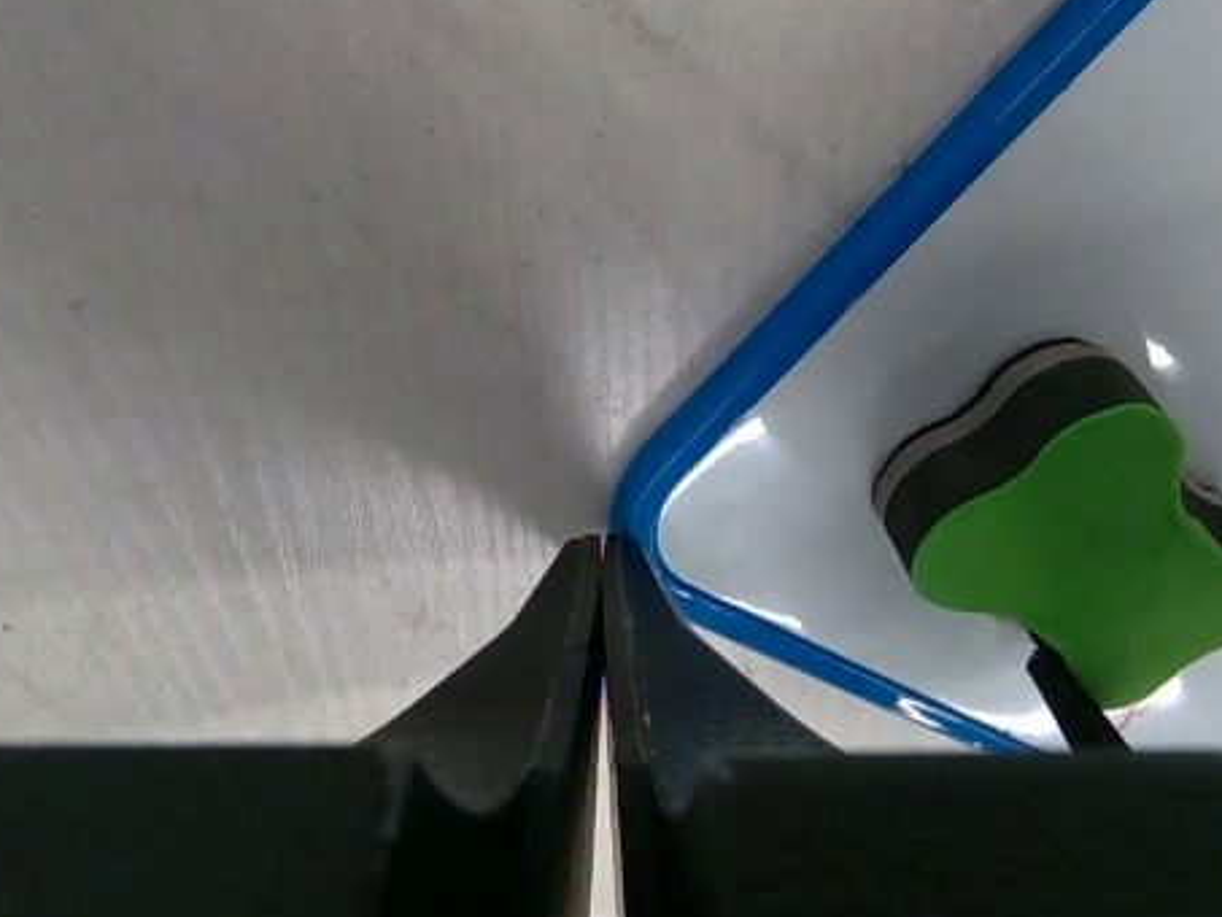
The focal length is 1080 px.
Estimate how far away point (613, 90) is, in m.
0.114
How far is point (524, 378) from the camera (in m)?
0.135
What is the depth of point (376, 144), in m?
0.112
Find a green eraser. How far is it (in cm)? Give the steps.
Location: (1042, 511)
Endpoints: (976, 610), (1184, 459)
Apparent size = sqrt((1184 - 976)^2 + (610 - 459)^2) = 257 px
Physical size: about 3.5 cm
Distance from the camera = focal length * physical size / apparent size = 1080 * 3.5 / 257 = 14.7 cm
